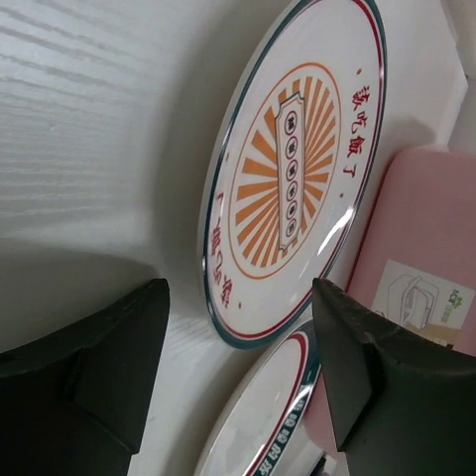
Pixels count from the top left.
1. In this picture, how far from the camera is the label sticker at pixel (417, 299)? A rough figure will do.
36 cm
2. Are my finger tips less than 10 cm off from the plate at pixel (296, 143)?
yes
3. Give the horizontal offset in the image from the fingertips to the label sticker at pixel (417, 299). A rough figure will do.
right 16 cm
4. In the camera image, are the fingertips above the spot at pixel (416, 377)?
yes
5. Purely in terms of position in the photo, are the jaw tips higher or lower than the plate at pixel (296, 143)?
lower
